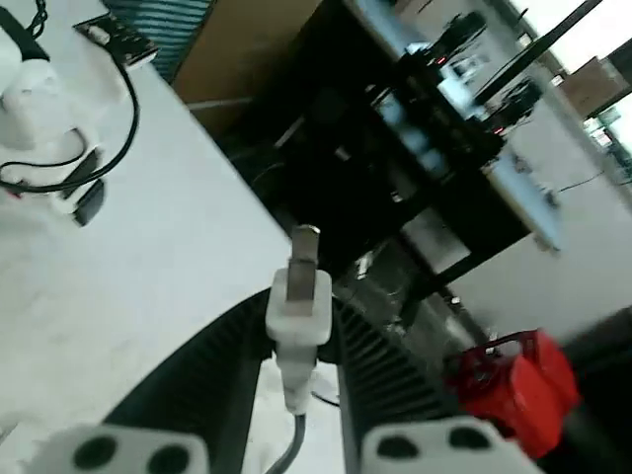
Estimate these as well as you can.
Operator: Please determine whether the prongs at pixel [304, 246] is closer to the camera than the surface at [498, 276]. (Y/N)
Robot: Y
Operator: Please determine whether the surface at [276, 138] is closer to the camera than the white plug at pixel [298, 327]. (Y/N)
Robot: N
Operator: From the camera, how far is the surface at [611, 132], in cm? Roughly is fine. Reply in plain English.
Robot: The camera sees the surface at [611, 132] at a depth of 176 cm.
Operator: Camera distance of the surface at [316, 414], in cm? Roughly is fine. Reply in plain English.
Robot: Seen from the camera, the surface at [316, 414] lies at a depth of 40 cm.
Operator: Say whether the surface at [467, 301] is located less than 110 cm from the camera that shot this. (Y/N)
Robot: N
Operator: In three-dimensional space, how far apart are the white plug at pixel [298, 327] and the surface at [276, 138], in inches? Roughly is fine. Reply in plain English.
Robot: Measured point to point, the white plug at pixel [298, 327] and the surface at [276, 138] are 70 in apart.
